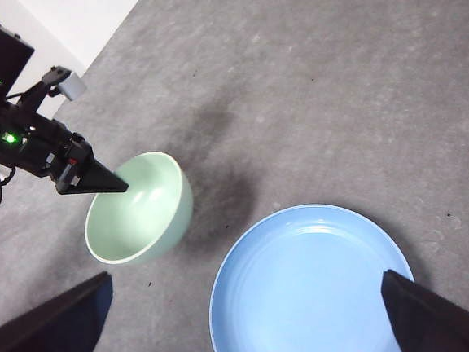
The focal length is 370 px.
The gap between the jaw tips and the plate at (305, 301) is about 25.8 centimetres.
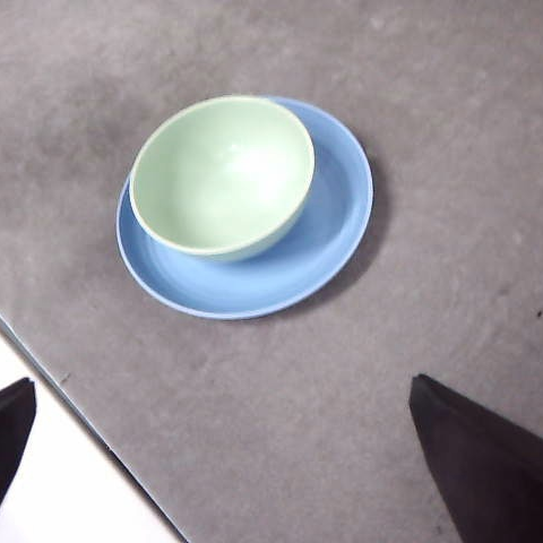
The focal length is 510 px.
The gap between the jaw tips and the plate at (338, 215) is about 28.1 centimetres.
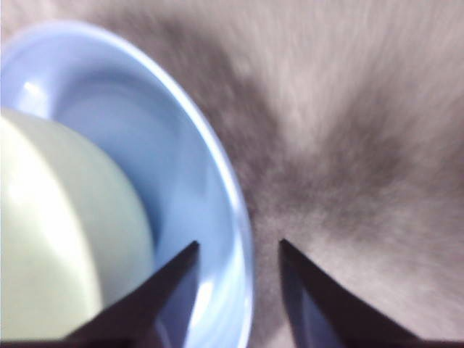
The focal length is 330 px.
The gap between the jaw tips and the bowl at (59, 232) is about 6.3 centimetres.
